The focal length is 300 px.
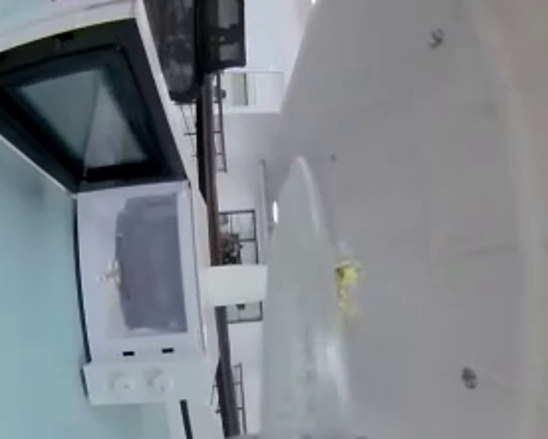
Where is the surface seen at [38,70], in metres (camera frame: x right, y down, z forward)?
(-0.245, -0.171, 0.270)

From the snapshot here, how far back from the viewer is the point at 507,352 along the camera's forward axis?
2.190m

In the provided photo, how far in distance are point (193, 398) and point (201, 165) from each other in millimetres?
979

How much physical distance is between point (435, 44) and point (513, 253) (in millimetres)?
2179

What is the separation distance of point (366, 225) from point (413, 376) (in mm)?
2341

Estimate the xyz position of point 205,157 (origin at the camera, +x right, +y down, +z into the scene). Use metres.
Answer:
(-0.285, -0.263, 1.268)

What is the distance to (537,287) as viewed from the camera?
2.036m

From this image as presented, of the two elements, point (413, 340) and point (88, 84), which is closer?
point (88, 84)

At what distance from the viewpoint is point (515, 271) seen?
227.6 centimetres

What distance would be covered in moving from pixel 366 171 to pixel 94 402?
4.548 meters

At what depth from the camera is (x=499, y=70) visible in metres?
2.449

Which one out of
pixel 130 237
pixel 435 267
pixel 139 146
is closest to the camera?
pixel 139 146

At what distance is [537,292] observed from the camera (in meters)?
2.026

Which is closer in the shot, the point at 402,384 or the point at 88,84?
the point at 88,84

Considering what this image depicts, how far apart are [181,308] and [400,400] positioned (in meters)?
4.249

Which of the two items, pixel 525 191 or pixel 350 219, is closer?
pixel 525 191

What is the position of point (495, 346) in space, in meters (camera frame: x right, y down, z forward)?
(2.188, 1.142, 2.332)

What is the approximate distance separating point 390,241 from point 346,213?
115.0 centimetres

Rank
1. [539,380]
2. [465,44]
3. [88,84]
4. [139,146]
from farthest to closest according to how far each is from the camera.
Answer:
1. [465,44]
2. [539,380]
3. [139,146]
4. [88,84]

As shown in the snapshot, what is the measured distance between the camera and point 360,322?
4.683m

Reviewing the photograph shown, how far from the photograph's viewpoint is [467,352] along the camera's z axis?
2.640m

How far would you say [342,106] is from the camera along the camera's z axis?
15.000 ft

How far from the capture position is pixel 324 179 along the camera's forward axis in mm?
5561
